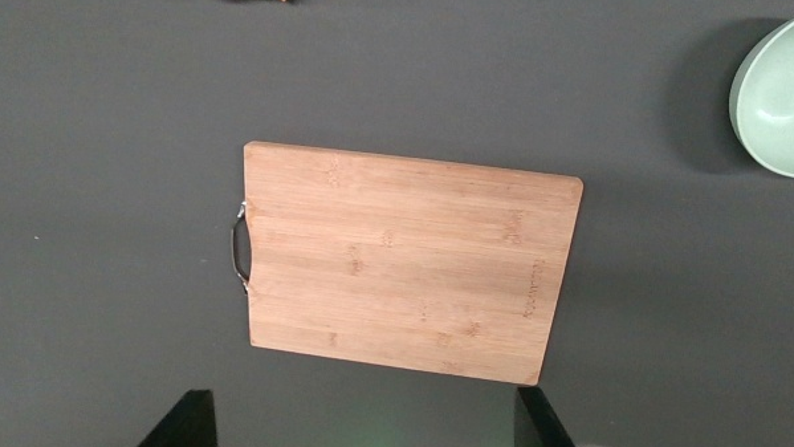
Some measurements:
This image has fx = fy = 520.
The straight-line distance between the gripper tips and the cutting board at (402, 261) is 0.37 metres.
